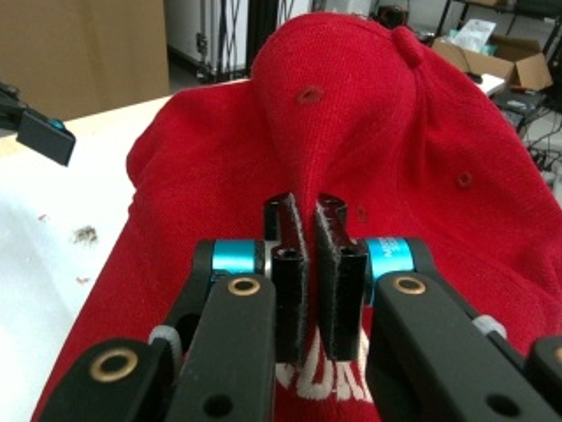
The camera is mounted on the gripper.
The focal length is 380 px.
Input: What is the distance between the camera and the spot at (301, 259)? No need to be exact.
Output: About 8 centimetres.
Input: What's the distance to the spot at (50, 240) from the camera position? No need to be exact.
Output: About 33 centimetres.
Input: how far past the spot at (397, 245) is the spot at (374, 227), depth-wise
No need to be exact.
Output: About 7 centimetres.
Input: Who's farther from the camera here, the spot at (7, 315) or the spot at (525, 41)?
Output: The spot at (525, 41).
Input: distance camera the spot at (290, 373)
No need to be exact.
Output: About 9 centimetres.
